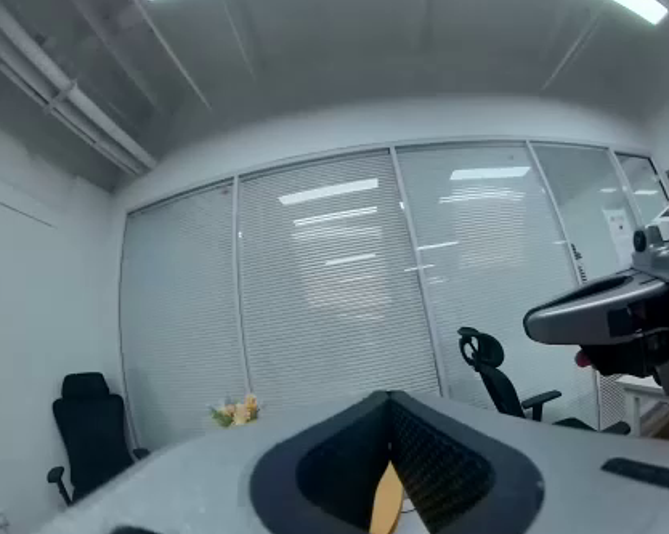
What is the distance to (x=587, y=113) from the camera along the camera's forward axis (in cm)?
138.9

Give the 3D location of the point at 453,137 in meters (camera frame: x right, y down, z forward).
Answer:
(0.823, -0.963, 1.498)

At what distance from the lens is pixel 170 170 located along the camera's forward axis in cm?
186.1

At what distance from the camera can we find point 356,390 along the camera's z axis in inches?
49.15

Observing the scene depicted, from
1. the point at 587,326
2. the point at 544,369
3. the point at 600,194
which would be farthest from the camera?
the point at 600,194

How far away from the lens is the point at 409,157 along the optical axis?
1.53m

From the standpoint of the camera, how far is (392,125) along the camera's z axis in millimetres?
1610

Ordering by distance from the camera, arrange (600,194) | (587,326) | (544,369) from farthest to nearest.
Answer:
(600,194)
(544,369)
(587,326)

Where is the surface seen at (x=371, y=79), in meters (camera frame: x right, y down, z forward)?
(0.247, -1.601, 1.758)

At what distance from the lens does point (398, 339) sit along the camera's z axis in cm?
127.4

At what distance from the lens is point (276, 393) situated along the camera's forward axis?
131.8cm

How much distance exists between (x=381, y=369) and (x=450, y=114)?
1.91 meters

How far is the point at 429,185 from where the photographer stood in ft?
4.79

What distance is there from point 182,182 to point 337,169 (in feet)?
4.13

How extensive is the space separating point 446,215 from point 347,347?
1006 mm

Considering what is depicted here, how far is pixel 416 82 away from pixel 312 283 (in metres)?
1.85

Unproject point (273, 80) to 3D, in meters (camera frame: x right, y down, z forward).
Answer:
(-0.613, -1.671, 1.922)

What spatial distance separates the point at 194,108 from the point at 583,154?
357.8 centimetres

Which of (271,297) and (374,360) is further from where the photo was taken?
(271,297)

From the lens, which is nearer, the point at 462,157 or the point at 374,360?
the point at 374,360

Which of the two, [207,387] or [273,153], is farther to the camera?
[273,153]

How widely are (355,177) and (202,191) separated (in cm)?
113.9

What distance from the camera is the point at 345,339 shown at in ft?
4.35
